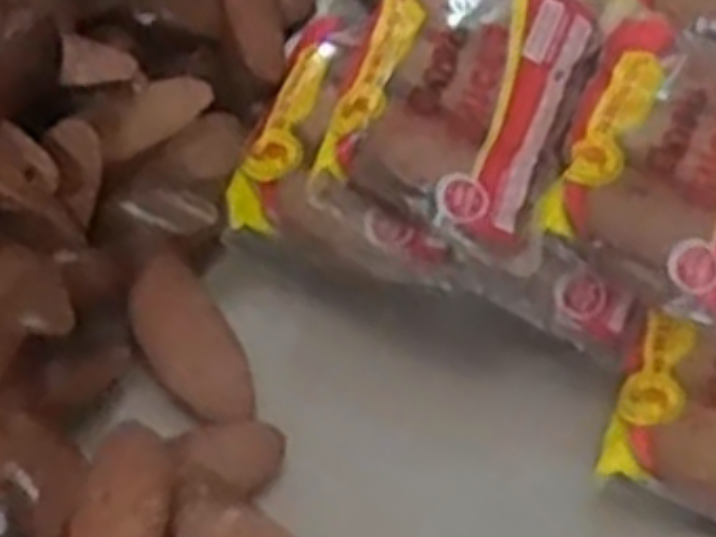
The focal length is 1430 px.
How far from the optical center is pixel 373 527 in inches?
24.00

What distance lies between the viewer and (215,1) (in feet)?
2.313

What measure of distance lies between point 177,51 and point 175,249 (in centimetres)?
11.0

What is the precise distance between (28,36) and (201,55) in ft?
0.316

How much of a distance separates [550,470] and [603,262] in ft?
0.320

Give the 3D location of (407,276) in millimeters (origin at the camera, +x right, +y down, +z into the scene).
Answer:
(23, 4, 647)

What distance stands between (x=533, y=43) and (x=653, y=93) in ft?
0.190

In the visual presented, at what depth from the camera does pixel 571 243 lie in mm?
606

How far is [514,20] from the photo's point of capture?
63.3 centimetres

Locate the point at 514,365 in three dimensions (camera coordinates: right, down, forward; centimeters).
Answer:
(7.4, 4.6, 67.2)

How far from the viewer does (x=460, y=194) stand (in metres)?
0.606

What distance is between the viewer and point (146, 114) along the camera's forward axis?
0.653 metres

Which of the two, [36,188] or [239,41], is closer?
[36,188]

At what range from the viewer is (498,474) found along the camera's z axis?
0.632 m

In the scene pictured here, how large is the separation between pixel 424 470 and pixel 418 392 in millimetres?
44

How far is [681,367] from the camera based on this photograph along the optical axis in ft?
1.975

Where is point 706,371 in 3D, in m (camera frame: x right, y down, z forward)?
(0.149, 0.044, 0.600)

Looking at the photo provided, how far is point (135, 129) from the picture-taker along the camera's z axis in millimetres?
652

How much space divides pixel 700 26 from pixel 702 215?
0.108 metres
